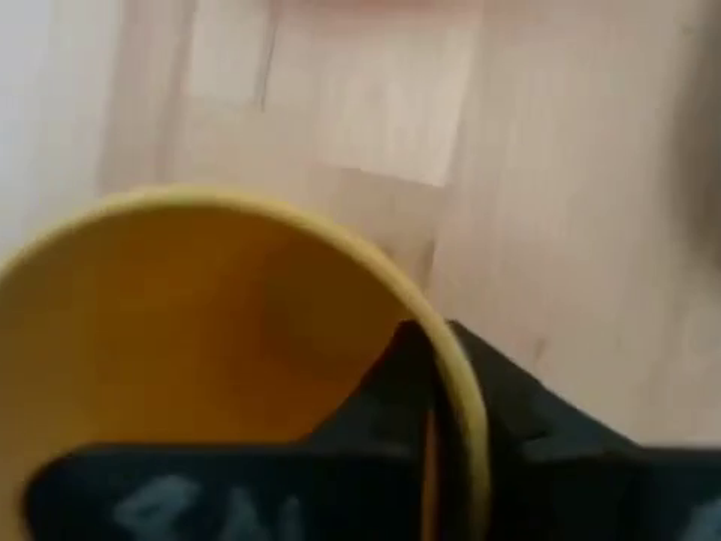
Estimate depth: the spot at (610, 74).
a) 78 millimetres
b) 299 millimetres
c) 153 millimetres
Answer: c
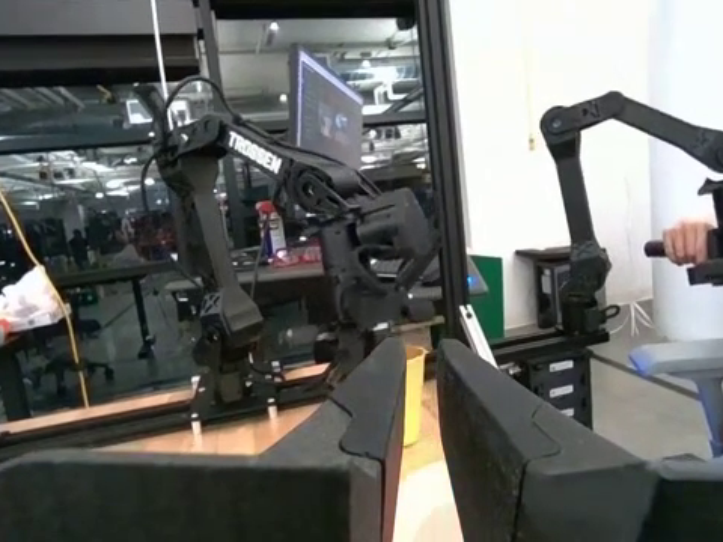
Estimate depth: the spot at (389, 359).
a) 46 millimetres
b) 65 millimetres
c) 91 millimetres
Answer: c
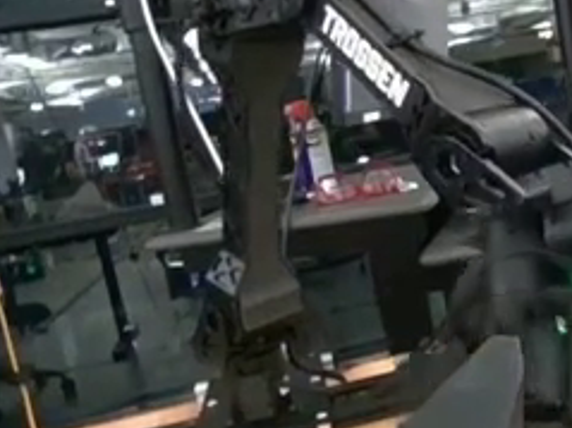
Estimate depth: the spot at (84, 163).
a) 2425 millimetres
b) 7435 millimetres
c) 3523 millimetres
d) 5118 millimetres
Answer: c
